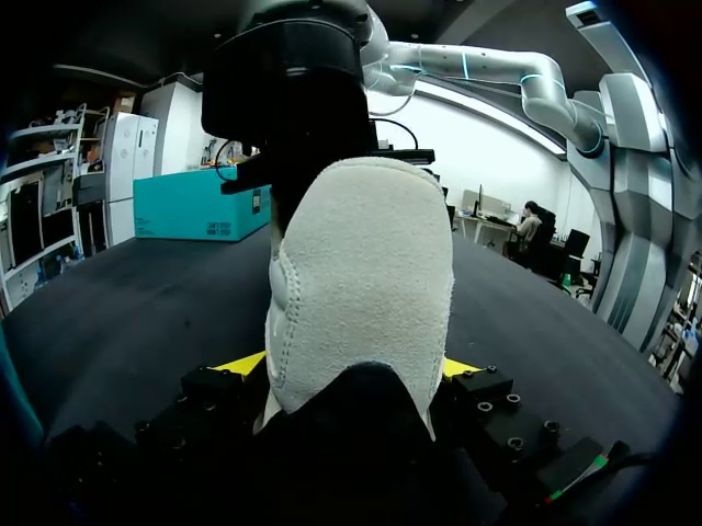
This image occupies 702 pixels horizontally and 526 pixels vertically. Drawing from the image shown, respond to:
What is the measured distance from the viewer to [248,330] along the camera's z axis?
0.169m

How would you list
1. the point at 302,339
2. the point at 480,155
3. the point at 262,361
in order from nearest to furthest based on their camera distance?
1. the point at 302,339
2. the point at 262,361
3. the point at 480,155

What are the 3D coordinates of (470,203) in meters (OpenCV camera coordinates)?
(1.819, -0.979, 3.044)

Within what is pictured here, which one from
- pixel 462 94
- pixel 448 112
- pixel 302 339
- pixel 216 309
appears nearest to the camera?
pixel 302 339

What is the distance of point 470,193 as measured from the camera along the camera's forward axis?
303.0cm

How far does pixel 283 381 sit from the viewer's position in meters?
0.062

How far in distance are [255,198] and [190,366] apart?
419 millimetres

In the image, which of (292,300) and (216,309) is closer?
(292,300)

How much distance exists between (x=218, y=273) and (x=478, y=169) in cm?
383.1

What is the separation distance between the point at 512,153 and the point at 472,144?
0.897m

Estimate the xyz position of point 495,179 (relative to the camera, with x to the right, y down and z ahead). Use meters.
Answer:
(2.386, -1.457, 3.026)

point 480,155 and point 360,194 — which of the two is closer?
point 360,194

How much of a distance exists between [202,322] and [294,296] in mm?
154

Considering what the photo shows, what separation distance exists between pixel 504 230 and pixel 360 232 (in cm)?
346.6

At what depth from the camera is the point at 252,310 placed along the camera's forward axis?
0.196 meters

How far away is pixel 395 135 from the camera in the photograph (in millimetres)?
2801

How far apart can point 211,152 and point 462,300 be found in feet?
12.235

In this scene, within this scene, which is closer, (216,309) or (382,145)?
(382,145)

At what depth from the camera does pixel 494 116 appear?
8.239 ft

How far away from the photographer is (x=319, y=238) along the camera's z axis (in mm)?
64

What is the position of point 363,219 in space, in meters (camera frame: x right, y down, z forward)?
(0.004, -0.013, 0.063)

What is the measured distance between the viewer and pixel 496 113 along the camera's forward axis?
2.396m

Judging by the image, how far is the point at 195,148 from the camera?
2.629 meters
